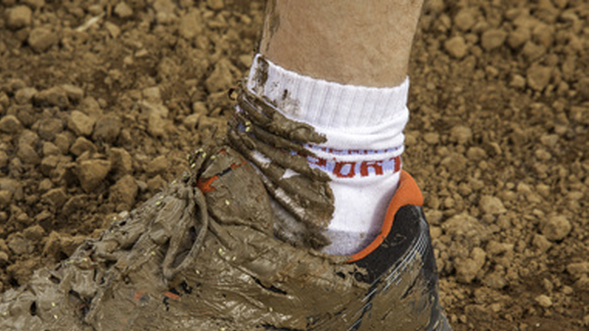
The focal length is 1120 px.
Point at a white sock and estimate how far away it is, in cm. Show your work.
Position in the image: (345, 144)
Edges: (260, 54), (381, 226)
Span in the image = √((381 − 260)² + (226 − 54)²) = 210 px
True span ≈ 10.8 cm
Distance = focal length × true span / span in the image = 1120 × 10.8 / 210 = 57.6 cm
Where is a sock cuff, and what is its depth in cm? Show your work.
Position in the image: (334, 105)
Edges: (248, 78), (402, 127)
Span in the image = √((402 − 248)² + (127 − 78)²) = 162 px
True span ≈ 8.3 cm
Distance = focal length × true span / span in the image = 1120 × 8.3 / 162 = 57.4 cm
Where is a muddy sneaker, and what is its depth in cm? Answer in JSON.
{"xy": [198, 313], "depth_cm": 58.1}
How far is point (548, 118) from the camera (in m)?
0.861
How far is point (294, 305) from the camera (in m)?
0.581
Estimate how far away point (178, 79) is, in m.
0.857
